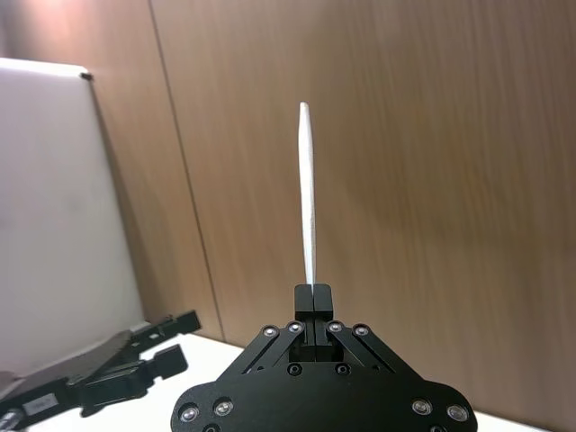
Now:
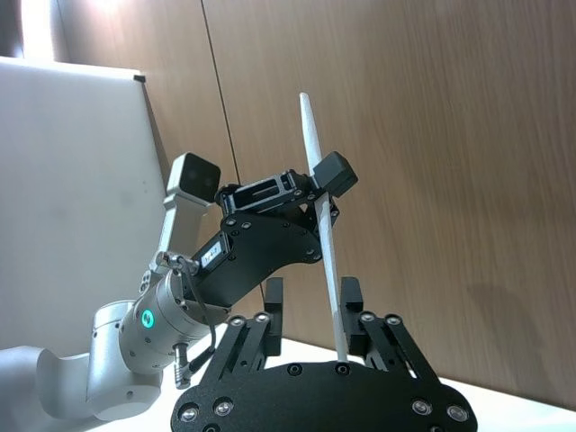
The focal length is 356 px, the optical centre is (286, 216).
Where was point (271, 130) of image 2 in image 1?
[221, 140]
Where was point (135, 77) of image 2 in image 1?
[82, 75]
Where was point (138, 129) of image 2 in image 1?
[86, 130]
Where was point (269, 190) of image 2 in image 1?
moved
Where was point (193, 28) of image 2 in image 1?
[141, 28]
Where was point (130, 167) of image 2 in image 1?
[78, 171]
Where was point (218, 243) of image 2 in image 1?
moved
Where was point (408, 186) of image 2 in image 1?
[351, 203]
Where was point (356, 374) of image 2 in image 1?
on the gripper
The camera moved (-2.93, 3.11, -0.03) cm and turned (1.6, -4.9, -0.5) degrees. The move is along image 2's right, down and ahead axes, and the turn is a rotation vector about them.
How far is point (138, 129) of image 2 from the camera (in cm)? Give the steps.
In image 1: (86, 130)
Lens distortion: small
Corrected for the turn = (86, 130) rotated by (-1.6, 4.9, 0.5) degrees = (126, 142)
Disparity in y = 142 − 129 = 13 px
Pixels from centre = 142 − 216 = -74 px
Depth = (focal length × move down − pixels from centre × move ahead) ÷ disparity = (356 × 3.11 − (-74) × (-0.03)) ÷ 13 = (1107.16 − 2.22) ÷ 13 = 1104.94 ÷ 13 = 85.0 cm
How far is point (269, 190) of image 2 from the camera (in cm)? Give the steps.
In image 1: it moved, so can't triangulate
Estimated depth ≈ 22.8 cm
